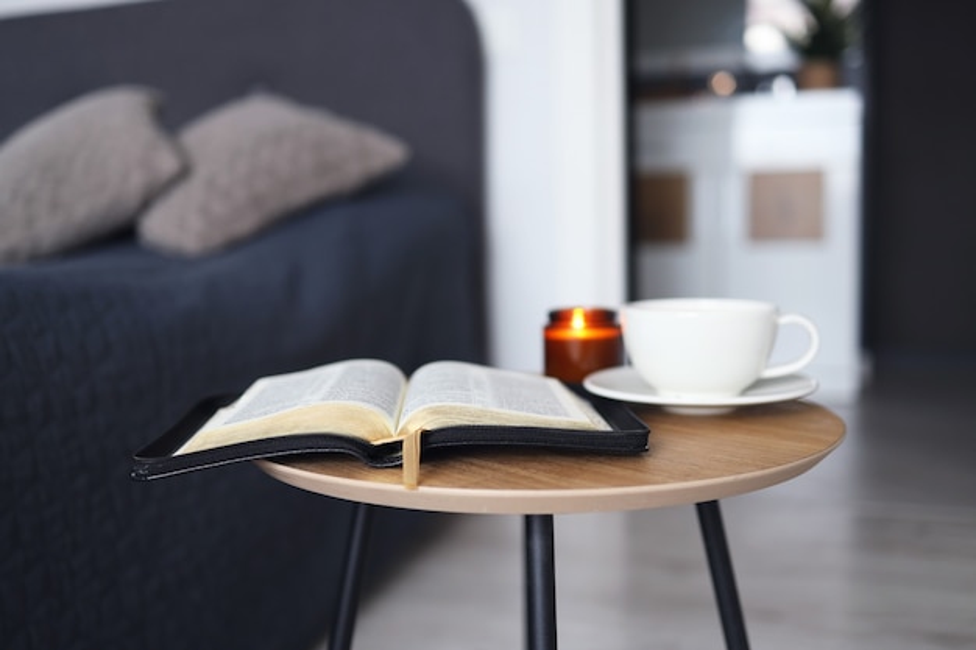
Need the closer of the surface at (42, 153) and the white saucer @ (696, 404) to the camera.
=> white saucer @ (696, 404)
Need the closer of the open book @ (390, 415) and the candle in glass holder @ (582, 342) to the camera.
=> open book
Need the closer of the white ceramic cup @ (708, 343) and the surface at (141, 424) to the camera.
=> white ceramic cup @ (708, 343)
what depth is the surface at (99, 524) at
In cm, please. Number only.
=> 112.0
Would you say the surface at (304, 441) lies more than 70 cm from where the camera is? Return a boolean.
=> true
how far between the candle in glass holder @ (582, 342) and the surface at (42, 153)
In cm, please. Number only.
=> 80.7
